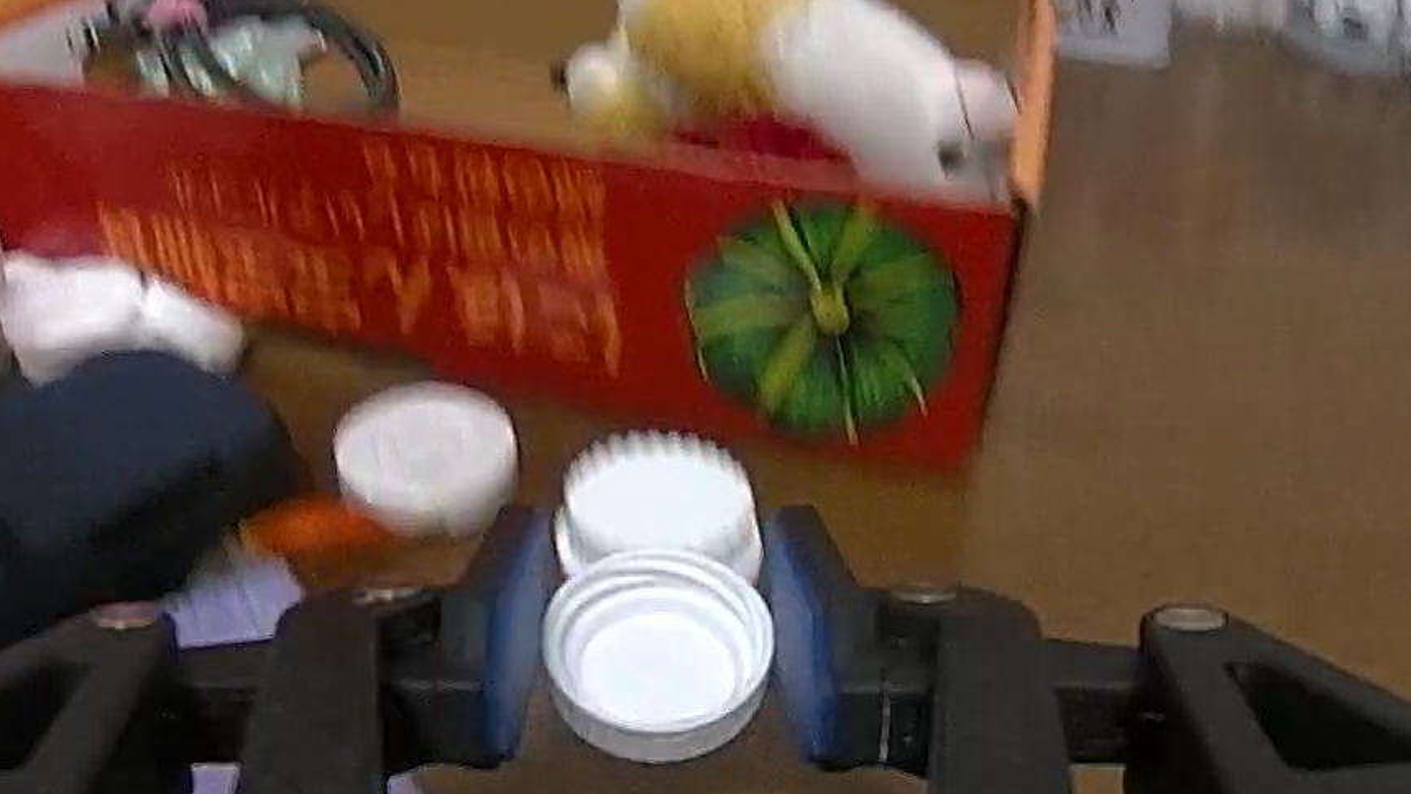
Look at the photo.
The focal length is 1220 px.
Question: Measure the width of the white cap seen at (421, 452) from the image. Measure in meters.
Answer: about 0.040 m

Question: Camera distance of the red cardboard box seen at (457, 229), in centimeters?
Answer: about 27.7 cm

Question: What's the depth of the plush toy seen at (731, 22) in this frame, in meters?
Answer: about 0.323 m

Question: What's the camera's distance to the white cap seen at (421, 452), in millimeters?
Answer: about 260 mm

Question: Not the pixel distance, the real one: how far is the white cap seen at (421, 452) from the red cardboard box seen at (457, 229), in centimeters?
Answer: about 5.2 cm

